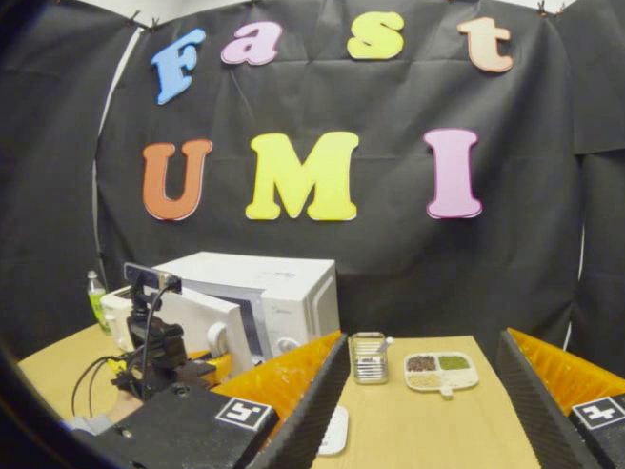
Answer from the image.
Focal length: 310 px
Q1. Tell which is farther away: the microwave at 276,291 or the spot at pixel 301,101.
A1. Probably the spot at pixel 301,101.

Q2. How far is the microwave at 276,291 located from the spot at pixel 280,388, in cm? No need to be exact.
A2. approx 47 centimeters

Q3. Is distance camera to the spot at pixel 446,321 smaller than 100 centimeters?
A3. yes

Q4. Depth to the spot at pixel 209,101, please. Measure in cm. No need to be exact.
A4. 95 centimeters, roughly.

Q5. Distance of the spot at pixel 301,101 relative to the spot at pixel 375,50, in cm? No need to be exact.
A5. About 32 centimeters.

